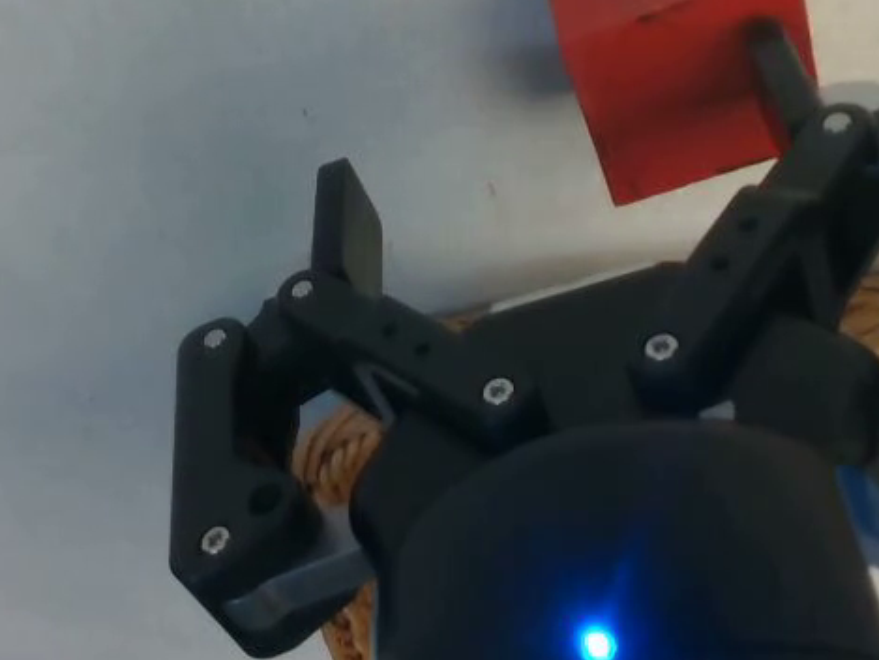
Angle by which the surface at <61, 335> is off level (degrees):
0
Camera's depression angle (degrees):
44
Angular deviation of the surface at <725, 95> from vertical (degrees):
87
